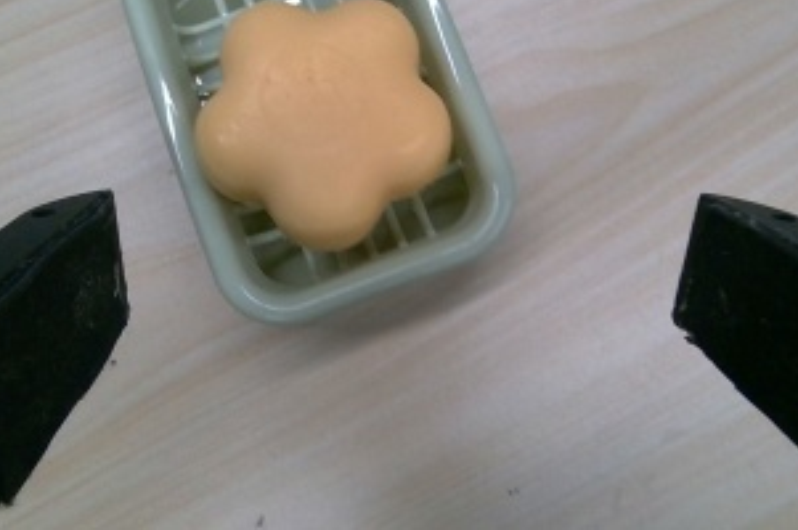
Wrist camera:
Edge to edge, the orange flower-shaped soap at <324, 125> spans 6 cm.
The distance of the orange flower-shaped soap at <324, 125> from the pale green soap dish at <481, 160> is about 4 cm.
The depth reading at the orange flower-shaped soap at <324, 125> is 14 cm.
